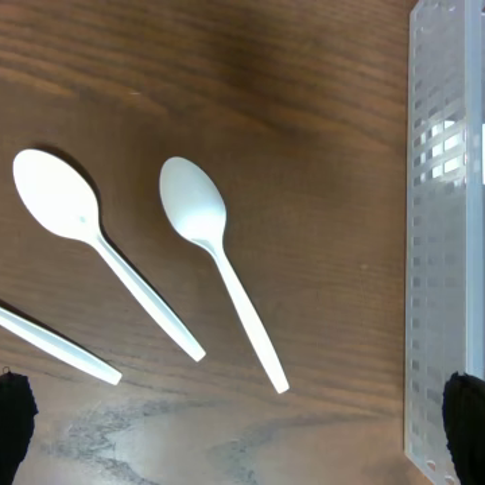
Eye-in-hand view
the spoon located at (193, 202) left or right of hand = left
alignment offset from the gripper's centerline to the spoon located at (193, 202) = left: 2.6 cm, down: 3.0 cm
